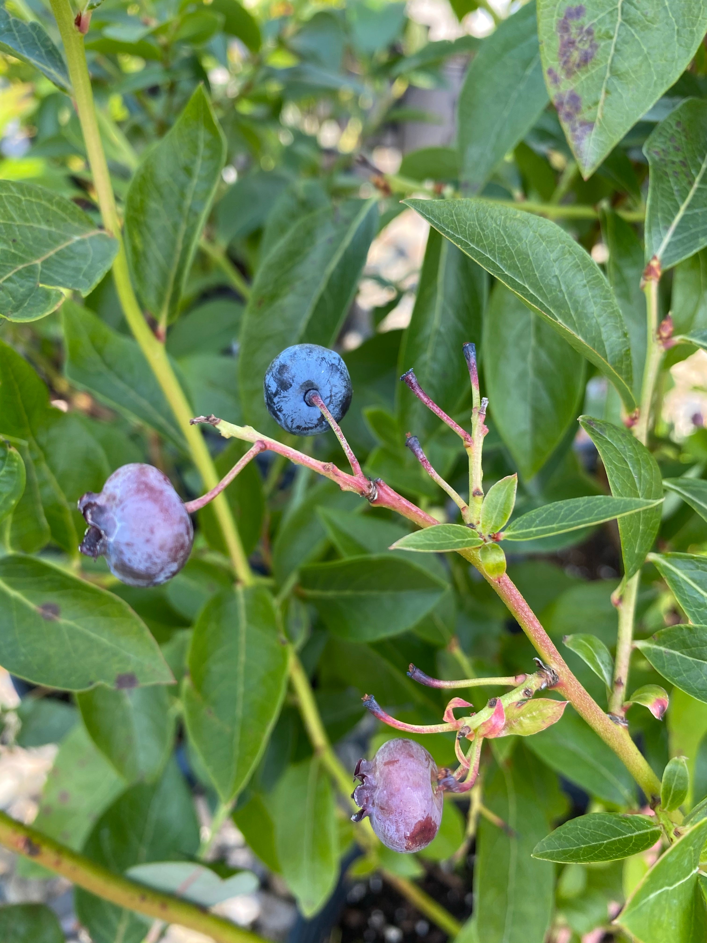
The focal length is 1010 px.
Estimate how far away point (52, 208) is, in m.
0.14
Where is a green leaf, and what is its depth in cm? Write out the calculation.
Pixel: (172, 205)
Edge pixels: (148, 309), (203, 87)
Apparent span = sqrt((203 - 148)^2 + (309 - 87)^2) = 229 px
Real span: about 3.6 cm
Depth = focal length * real span / apparent span = 1010 * 3.6 / 229 = 15.9 cm
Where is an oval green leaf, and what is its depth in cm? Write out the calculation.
Pixel: (599, 838)
Edge pixels: (534, 849), (659, 829)
Apparent span = sqrt((659 - 534)^2 + (849 - 829)^2) = 127 px
Real span: about 1.5 cm
Depth = focal length * real span / apparent span = 1010 * 1.5 / 127 = 11.9 cm
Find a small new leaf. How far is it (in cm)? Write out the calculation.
Pixel: (573, 515)
Edge pixels: (503, 532), (660, 498)
Apparent span = sqrt((660 - 503)^2 + (532 - 498)^2) = 161 px
Real span: about 1.8 cm
Depth = focal length * real span / apparent span = 1010 * 1.8 / 161 = 11.3 cm
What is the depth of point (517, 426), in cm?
17.5
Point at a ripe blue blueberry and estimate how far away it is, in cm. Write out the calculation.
Pixel: (138, 526)
Edge pixels: (113, 473), (163, 582)
Apparent span = sqrt((163 - 113)^2 + (582 - 473)^2) = 120 px
Real span: about 1.4 cm
Depth = focal length * real span / apparent span = 1010 * 1.4 / 120 = 11.8 cm
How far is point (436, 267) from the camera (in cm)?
18.0
